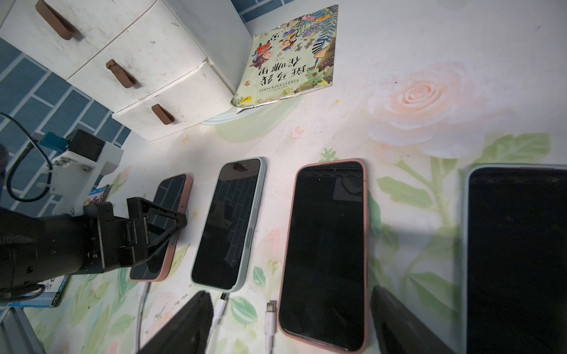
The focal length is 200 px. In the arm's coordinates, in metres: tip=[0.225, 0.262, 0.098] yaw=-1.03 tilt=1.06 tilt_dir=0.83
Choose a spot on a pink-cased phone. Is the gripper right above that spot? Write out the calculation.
Pink-cased phone: at (327, 251)
Spot straight below the gripper: (334, 301)
Gap right in the picture ~ -0.002 m
Gap up in the picture ~ 0.036 m
Picture right, in the arm's axes = (cos(yaw), sin(yaw)) = (cos(-1.03), sin(-1.03)) = (0.515, -0.857)
Picture up, in the arm's axes = (-sin(yaw), cos(yaw)) = (0.857, 0.515)
Move = gap right * picture right + gap up * picture up = -0.002 * (0.515, -0.857) + 0.036 * (0.857, 0.515) = (0.030, 0.020) m
Target = tip + move = (0.225, 0.262) + (0.030, 0.020) = (0.255, 0.282) m
Length of the move = sqrt(0.030**2 + 0.020**2) = 0.036 m
Lined up (within 0.02 m)? 0.036 >= 0.02, so no
